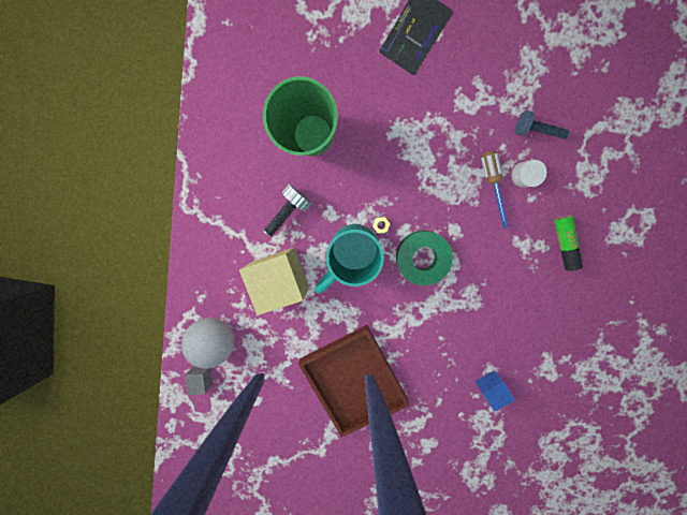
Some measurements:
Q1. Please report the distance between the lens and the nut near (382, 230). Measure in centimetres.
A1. 47.4 cm

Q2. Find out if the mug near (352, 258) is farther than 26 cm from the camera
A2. Yep

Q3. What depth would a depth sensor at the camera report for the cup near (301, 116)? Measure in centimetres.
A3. 44.8 cm

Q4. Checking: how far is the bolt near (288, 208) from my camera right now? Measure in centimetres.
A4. 45.8 cm

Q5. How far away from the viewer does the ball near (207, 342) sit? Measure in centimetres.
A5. 45.3 cm

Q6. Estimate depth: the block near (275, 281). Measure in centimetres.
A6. 43.8 cm

